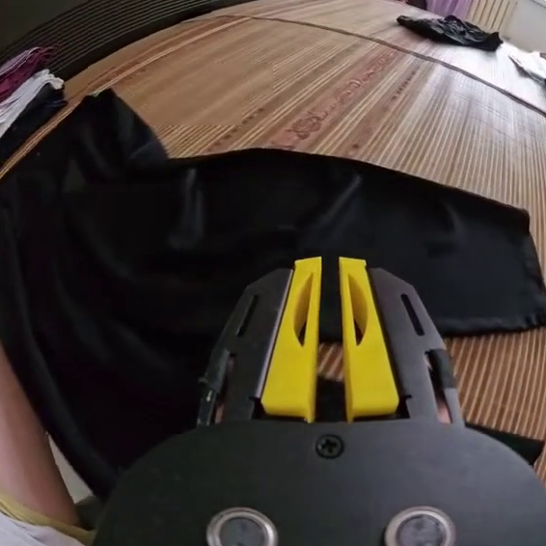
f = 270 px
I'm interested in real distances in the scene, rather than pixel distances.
Distance (the spot at <387, 204>, the spot at <335, 96>) ... 10.4 inches
depth at the spot at <487, 252> ... 10.3 inches
depth of the spot at <104, 257> ... 11.4 inches
the spot at <123, 403> to the spot at <170, 349> straight line ... 2.8 inches
